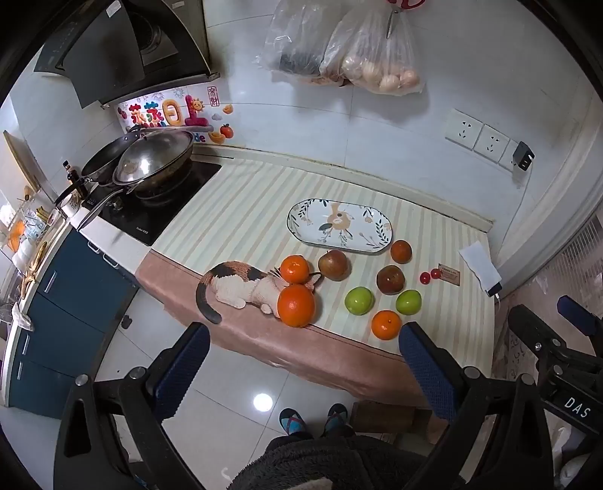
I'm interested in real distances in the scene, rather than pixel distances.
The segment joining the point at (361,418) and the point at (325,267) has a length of 76 centimetres.
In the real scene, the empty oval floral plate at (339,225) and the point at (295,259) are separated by 18 centimetres, point to point.
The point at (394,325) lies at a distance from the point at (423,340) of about 37 centimetres.
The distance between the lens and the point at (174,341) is 116 centimetres.
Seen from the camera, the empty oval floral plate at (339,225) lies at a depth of 61 centimetres.
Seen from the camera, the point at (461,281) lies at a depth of 52 centimetres.
